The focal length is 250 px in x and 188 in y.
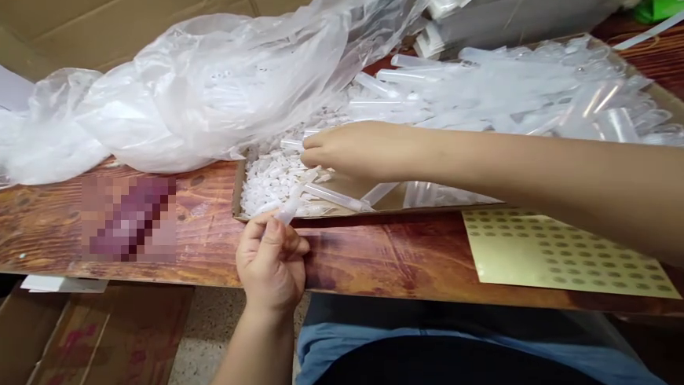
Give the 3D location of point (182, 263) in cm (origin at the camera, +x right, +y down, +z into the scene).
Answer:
(-20.6, 12.4, 28.8)

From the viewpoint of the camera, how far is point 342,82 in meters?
0.367

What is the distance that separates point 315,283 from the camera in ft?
0.881

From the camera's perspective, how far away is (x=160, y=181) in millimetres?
338

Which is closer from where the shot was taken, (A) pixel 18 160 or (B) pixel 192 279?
(B) pixel 192 279

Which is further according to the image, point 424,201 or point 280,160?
point 280,160

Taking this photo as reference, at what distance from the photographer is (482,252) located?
282mm

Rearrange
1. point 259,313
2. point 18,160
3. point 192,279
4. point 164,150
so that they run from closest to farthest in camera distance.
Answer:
1. point 259,313
2. point 192,279
3. point 164,150
4. point 18,160

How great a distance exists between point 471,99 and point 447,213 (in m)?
0.171

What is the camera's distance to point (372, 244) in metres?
0.289

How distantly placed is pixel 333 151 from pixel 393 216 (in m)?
0.132

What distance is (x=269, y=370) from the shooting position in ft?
0.737

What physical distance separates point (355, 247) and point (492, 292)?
4.89 inches

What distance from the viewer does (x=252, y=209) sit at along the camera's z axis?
0.309m

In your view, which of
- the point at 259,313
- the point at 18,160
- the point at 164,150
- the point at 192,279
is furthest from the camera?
the point at 18,160

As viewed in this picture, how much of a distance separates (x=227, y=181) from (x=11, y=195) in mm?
561

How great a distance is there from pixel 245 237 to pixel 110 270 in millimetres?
252

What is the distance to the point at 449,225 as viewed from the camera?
11.80 inches

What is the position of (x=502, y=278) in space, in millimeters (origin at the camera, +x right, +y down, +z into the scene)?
(139, 102, 267)

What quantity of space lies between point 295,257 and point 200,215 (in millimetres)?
171

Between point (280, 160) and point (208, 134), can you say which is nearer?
point (208, 134)

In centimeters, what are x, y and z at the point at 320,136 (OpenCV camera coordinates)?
(-2.0, -6.9, 23.7)

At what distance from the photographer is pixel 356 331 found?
0.364m
